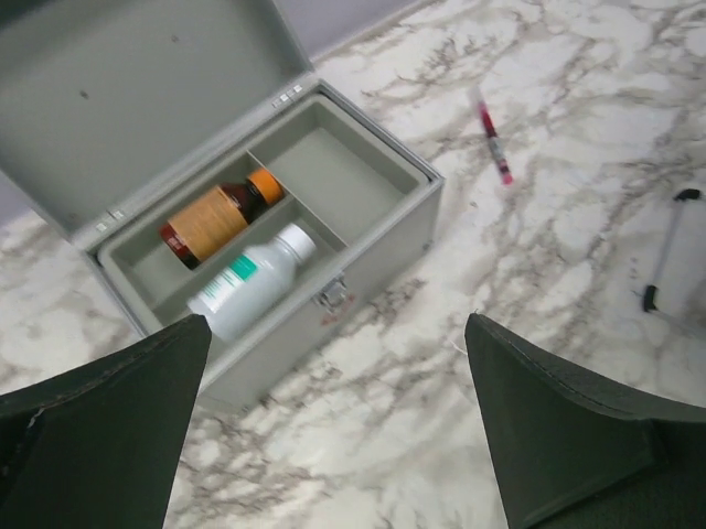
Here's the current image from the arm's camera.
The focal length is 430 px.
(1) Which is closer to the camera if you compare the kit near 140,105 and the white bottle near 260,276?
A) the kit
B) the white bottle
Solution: B
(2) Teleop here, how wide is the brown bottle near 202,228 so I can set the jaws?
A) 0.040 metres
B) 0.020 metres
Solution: A
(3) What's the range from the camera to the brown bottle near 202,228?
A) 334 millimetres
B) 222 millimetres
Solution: A
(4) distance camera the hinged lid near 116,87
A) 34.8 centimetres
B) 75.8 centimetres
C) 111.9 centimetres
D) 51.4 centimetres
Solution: A
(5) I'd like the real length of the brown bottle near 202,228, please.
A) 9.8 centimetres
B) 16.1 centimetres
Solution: A
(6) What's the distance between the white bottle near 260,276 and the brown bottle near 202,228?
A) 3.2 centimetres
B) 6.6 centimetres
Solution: B
